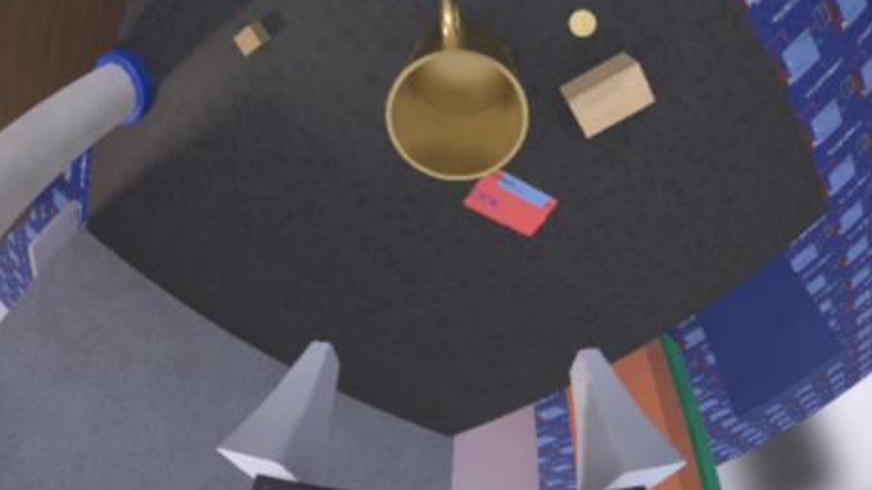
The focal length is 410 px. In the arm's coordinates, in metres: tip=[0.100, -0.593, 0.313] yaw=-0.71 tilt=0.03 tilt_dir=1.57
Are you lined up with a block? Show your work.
Block: at (608, 93)
Going straight down, the gripper lands at: (467, 79)
Error right in the picture ≈ 0.117 m
Error up in the picture ≈ 0.005 m, after correcting for the viewing angle (in raw pixels, the point is below the landing spot)
Picture right, in the arm's axes = (cos(yaw), sin(yaw)) = (cos(-0.71), sin(-0.71)) = (0.758, -0.652)
Picture up, in the arm's axes = (-sin(yaw), cos(yaw)) = (0.652, 0.758)
Move = error right × picture right + error up × picture up = 0.117 × (0.758, -0.652) + 0.005 × (0.652, 0.758) = (0.092, -0.072) m
Target = tip + move = (0.100, -0.593) + (0.092, -0.072) = (0.192, -0.665) m
Length of the move = √(0.092² + (-0.072)²) = 0.117 m
Lined up (within 0.02 m)? 0.117 ≥ 0.02, so no
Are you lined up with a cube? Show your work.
Cube: at (252, 38)
Going straight down, the gripper lands at: (467, 79)
Error right in the picture ≈ -0.188 m
Error up in the picture ≈ 0.049 m
Picture right, in the arm's axes = (cos(yaw), sin(yaw)) = (cos(-0.71), sin(-0.71)) = (0.758, -0.652)
Picture up, in the arm's axes = (-sin(yaw), cos(yaw)) = (0.652, 0.758)
Move = error right × picture right + error up × picture up = -0.188 × (0.758, -0.652) + 0.049 × (0.652, 0.758) = (-0.111, 0.160) m
Target = tip + move = (0.100, -0.593) + (-0.111, 0.160) = (-0.011, -0.433) m
Length of the move = √((-0.111)² + 0.160²) = 0.195 m
Lined up (within 0.02 m)? 0.195 ≥ 0.02, so no
